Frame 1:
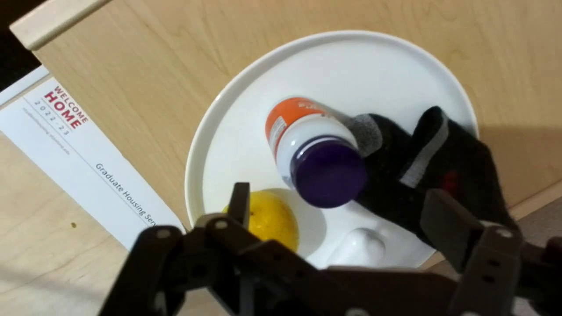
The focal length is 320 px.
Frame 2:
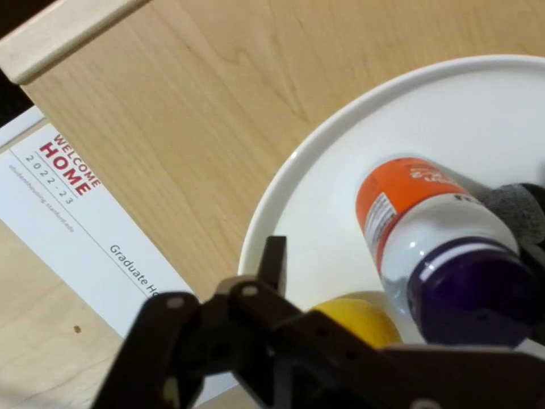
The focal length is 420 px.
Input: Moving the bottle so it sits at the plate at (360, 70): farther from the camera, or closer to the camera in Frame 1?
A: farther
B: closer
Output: A: farther
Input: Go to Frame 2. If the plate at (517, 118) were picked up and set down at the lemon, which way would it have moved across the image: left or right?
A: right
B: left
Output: B: left
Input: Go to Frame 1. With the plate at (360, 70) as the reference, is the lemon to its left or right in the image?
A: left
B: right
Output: A: left
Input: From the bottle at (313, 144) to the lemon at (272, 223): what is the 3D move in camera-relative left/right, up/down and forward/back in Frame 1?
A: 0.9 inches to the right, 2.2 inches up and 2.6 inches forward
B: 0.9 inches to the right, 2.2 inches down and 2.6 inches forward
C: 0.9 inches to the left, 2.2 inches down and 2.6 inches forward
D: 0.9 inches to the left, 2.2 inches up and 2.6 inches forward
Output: C: 0.9 inches to the left, 2.2 inches down and 2.6 inches forward
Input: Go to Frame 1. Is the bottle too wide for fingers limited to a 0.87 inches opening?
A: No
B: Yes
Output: B: Yes
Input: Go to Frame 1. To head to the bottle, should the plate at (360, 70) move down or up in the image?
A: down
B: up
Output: A: down
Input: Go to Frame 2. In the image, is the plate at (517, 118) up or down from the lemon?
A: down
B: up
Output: B: up
